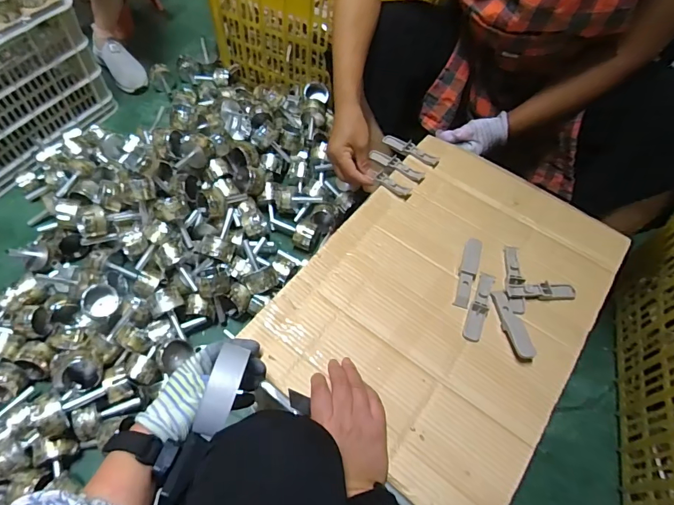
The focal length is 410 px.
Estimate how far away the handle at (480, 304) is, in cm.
54.1
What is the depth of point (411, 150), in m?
0.68
